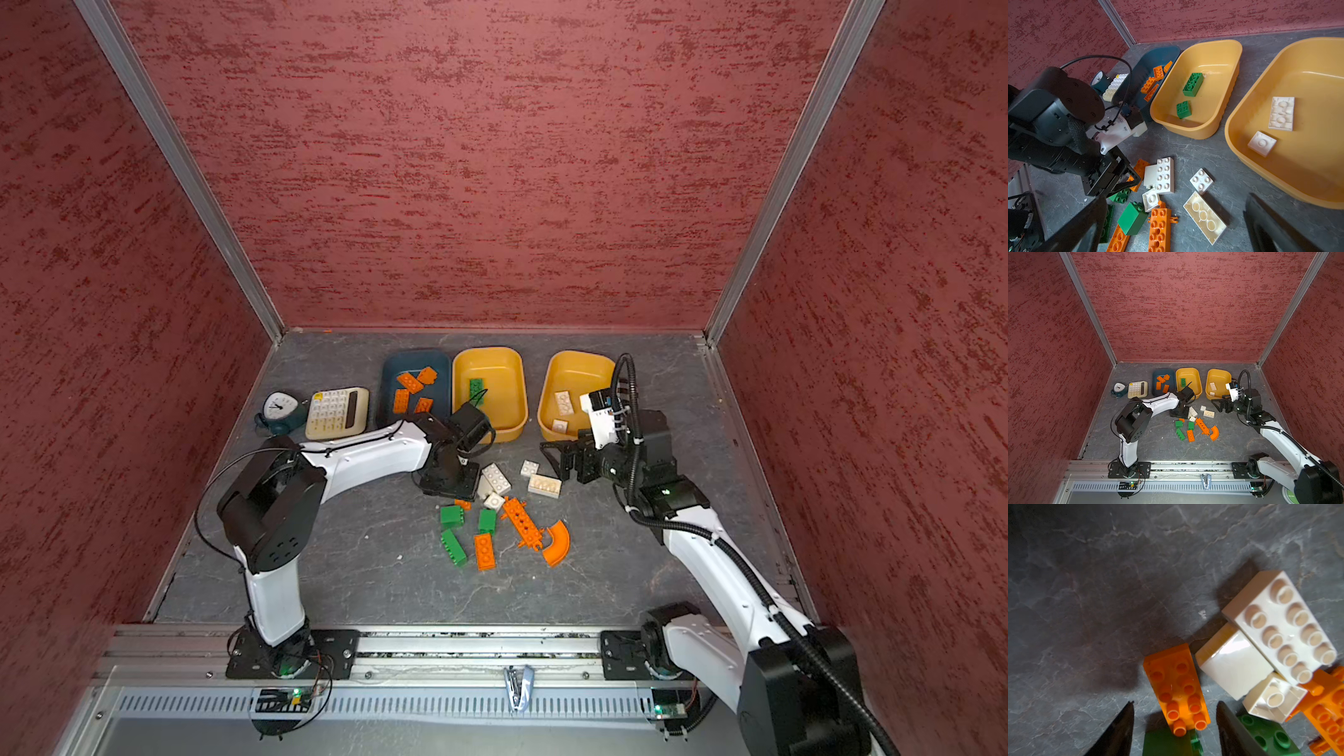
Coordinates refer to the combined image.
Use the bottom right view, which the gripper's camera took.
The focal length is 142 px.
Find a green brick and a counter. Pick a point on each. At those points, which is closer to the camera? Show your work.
Green brick: at (1166, 742), depth ≈ 11.0 cm
Counter: at (1063, 602), depth ≈ 8.4 cm
Comparison: 8.4 < 11.0
Closer: counter
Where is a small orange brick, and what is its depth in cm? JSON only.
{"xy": [1177, 689], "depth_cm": 9.7}
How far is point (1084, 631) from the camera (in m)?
0.09
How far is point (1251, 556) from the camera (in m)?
0.08
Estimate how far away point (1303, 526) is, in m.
0.08
